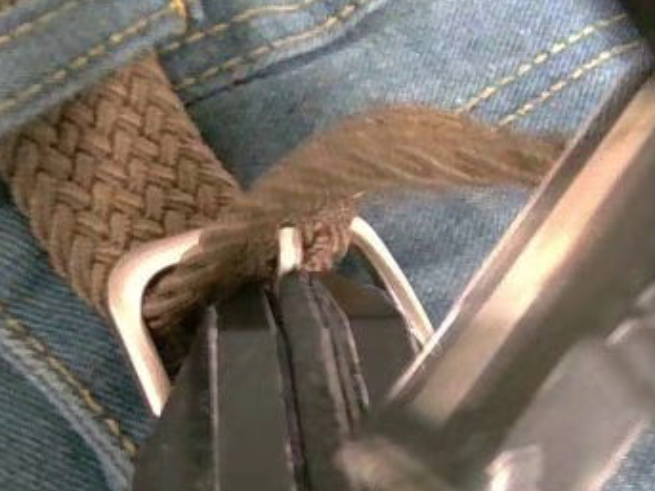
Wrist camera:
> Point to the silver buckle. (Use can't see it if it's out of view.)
x=138, y=287
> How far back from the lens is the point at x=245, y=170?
Depth: 12.0 centimetres.
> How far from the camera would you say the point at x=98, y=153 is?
It's 10.3 centimetres away.
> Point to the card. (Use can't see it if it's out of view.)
can't see it
